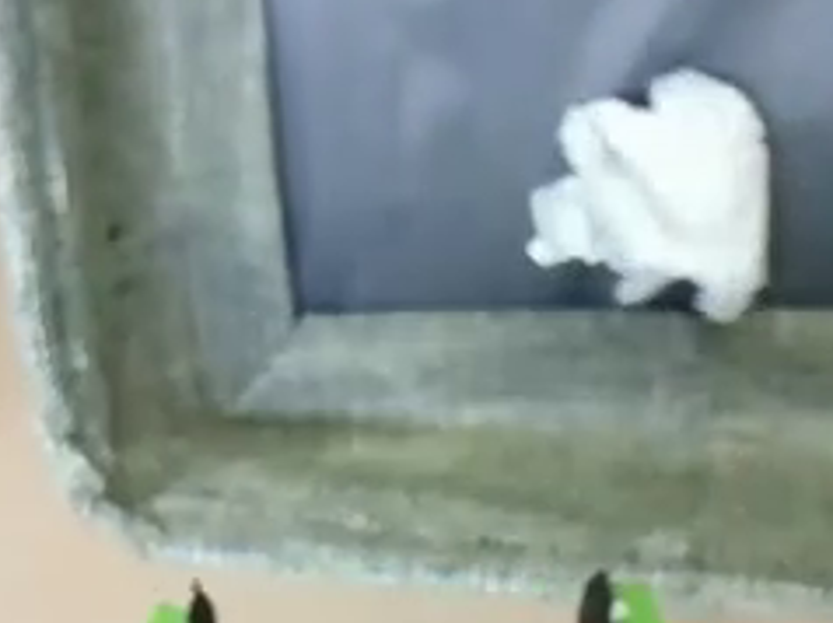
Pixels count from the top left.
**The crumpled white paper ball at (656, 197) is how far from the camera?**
280 millimeters

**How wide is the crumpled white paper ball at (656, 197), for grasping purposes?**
50 millimeters

